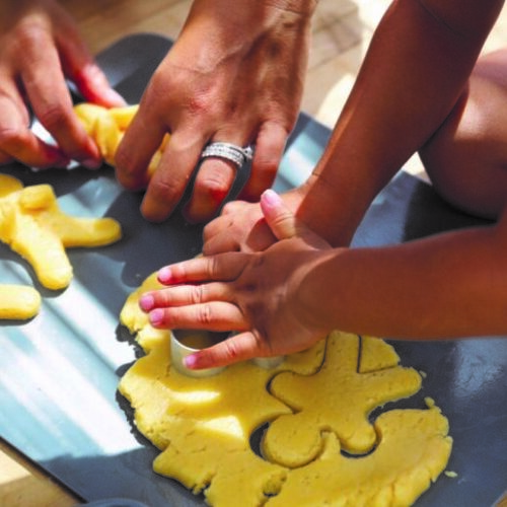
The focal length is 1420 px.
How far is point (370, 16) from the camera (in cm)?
85.5
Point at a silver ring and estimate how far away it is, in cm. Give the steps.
Pixel: (228, 152)
Edge pixels: (203, 150), (252, 155)
Size in pixels = √((252 − 203)² + (155 − 150)²) = 49 px
True size ≈ 2.4 cm
Depth = focal length × true size ÷ size in pixels = 1420 × 2.4 ÷ 49 = 69.6 cm
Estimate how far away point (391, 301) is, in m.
0.556
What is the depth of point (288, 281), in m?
0.594
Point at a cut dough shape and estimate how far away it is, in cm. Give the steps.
Pixel: (334, 403)
Edge pixels: (263, 449), (411, 368)
Size in pixels = √((411 − 263)² + (449 − 368)²) = 169 px
True size ≈ 7.3 cm
Depth = focal length × true size ÷ size in pixels = 1420 × 7.3 ÷ 169 = 61.3 cm
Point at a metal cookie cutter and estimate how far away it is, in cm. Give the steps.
Pixel: (202, 342)
Edge pixels: (170, 346), (281, 362)
Size in pixels = √((281 − 170)² + (362 − 346)²) = 112 px
True size ≈ 4.9 cm
Depth = focal length × true size ÷ size in pixels = 1420 × 4.9 ÷ 112 = 62.1 cm
